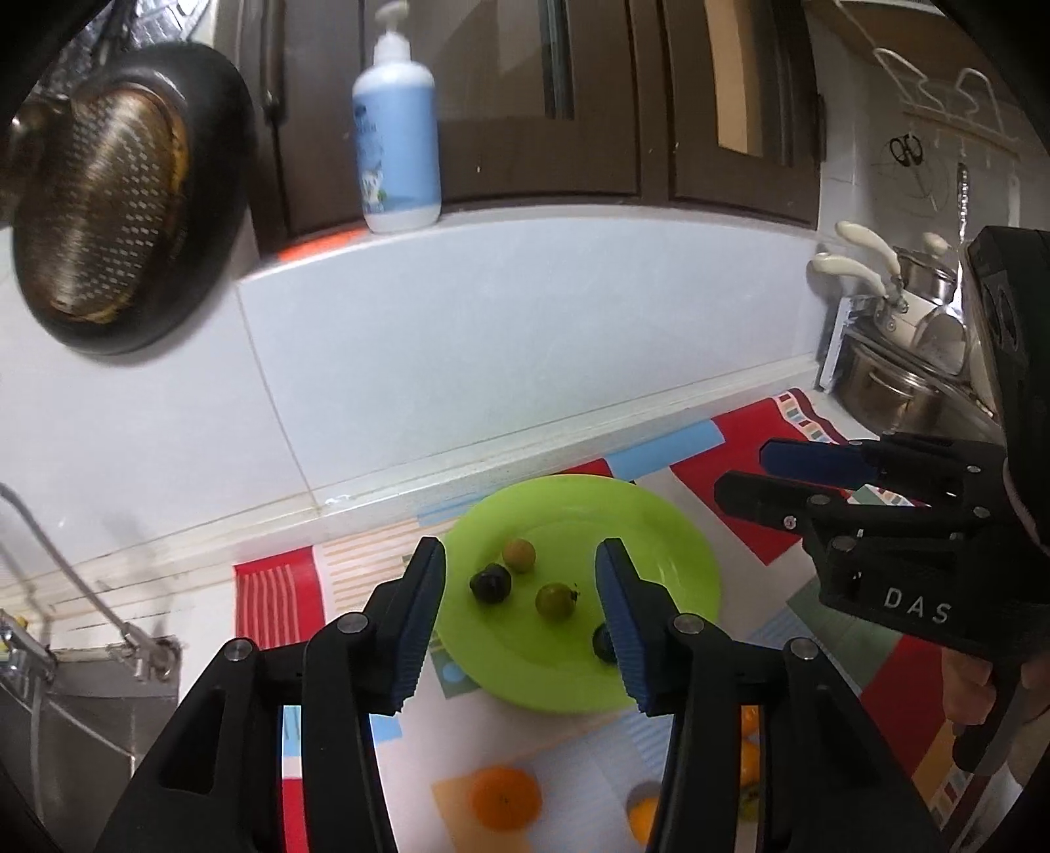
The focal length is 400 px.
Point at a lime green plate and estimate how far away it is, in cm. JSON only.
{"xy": [670, 558], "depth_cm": 29.0}
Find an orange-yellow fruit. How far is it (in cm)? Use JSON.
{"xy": [519, 555], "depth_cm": 29.0}
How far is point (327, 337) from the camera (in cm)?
24.6
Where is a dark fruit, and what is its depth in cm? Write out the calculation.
Pixel: (491, 582)
Edge pixels: (475, 598), (509, 573)
Apparent size = sqrt((509 - 475)^2 + (598 - 573)^2) = 42 px
Actual size: about 3.0 cm
Depth = focal length * actual size / apparent size = 400 * 3.0 / 42 = 28.6 cm
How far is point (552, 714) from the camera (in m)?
0.210
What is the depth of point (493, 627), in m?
0.257
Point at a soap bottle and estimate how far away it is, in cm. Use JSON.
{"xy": [396, 138], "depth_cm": 19.4}
